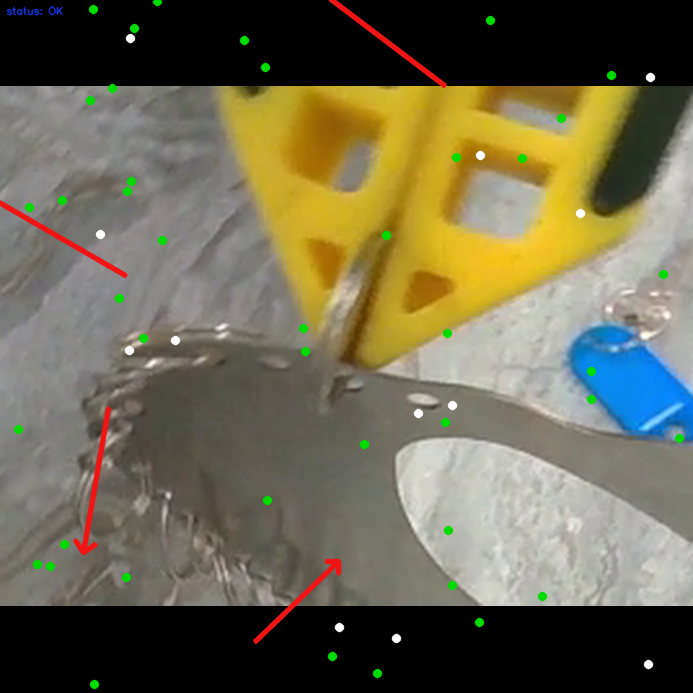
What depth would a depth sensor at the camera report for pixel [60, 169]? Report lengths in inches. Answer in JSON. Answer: {"estimate_in": 17.5}
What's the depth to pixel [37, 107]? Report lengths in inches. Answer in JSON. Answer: {"estimate_in": 18.5}
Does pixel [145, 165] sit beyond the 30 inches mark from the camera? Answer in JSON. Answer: {"estimate": false}
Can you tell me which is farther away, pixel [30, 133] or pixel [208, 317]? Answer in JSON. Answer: {"estimate": "pixel [30, 133]"}
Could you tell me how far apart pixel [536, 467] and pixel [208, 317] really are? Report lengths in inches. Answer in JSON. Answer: {"estimate_in": 5.3}
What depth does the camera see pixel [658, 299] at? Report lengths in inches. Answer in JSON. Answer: {"estimate_in": 13.5}
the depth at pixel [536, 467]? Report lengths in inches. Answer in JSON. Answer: {"estimate_in": 12.7}
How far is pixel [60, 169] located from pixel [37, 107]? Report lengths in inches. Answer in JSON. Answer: {"estimate_in": 1.9}
